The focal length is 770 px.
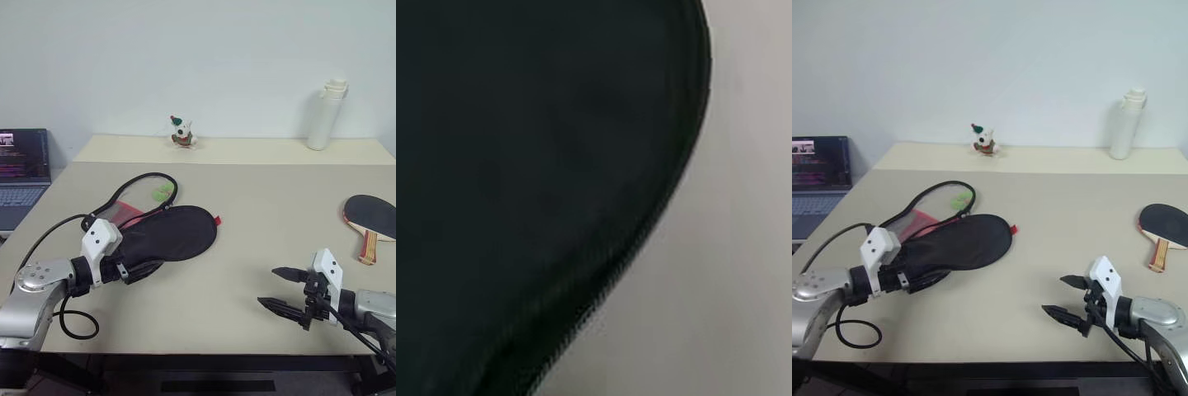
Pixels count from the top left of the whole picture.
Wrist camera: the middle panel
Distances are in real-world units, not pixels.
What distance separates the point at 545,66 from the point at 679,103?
40mm

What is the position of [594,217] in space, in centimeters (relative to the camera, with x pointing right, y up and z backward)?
(0.0, -0.4, -18.2)

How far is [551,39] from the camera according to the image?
0.716 ft

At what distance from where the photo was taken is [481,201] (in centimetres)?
19.0

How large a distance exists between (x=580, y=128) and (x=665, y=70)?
2.9 centimetres

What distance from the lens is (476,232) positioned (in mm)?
184

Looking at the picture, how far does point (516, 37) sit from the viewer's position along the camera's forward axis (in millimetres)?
220

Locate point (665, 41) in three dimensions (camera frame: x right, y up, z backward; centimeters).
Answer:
(2.0, 4.4, -21.2)

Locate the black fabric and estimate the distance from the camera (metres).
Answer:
(449, 81), 0.214 metres

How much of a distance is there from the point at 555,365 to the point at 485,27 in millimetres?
108

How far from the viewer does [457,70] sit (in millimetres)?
215

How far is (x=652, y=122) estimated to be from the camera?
0.198 meters

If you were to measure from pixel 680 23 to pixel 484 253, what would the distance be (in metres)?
0.087

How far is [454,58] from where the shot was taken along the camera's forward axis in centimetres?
21.9

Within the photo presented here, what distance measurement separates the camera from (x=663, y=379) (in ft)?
0.501
